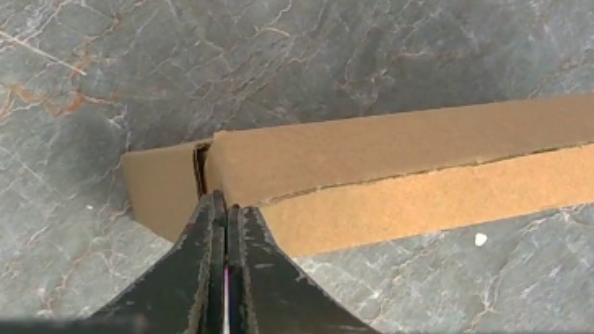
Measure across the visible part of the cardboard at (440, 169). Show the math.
Real size ≈ 3.1 cm
Edges: (434, 109), (446, 226)
Size in the image = sqrt((446 - 434)^2 + (226 - 109)^2) = 118 px
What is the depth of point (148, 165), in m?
0.234
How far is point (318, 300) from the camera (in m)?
0.087
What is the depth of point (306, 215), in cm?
14.6
